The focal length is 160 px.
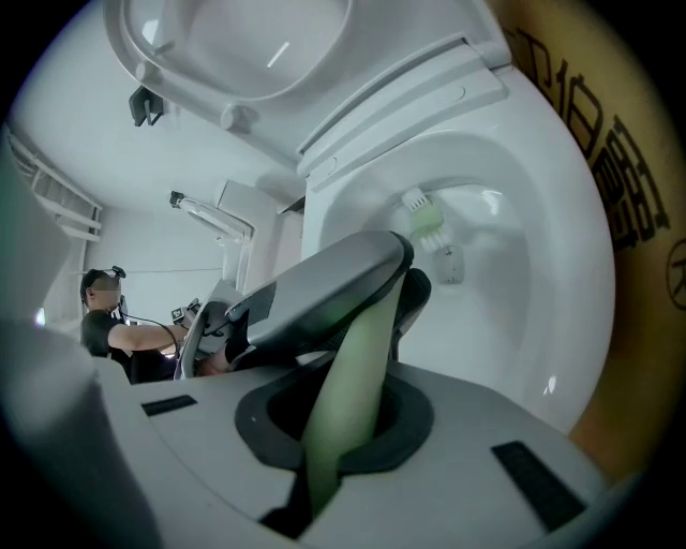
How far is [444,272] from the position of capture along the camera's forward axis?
0.367m

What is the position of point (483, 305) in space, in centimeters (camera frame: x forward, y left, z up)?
(25.5, -28.3, -6.3)

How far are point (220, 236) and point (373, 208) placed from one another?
7.234 ft

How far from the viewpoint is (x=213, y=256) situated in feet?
6.592

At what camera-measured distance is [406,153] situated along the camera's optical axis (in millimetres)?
176

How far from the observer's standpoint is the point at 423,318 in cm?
33.0

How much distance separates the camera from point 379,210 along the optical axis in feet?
0.988

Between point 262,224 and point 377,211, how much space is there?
821mm

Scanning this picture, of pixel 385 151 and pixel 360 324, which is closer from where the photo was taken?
pixel 360 324

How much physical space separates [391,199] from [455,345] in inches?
12.51

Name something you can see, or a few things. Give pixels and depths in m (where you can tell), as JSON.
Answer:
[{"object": "drain", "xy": [450, 266], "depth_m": 0.359}, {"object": "person", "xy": [121, 335]}]

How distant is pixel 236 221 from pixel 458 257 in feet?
3.367

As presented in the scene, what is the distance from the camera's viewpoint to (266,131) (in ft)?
0.723

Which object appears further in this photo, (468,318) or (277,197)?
(277,197)

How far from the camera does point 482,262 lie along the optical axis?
0.829ft

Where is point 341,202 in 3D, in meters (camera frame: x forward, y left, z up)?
(0.262, -0.002, 0.120)

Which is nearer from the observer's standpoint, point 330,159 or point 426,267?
point 330,159

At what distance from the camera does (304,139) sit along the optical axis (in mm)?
242
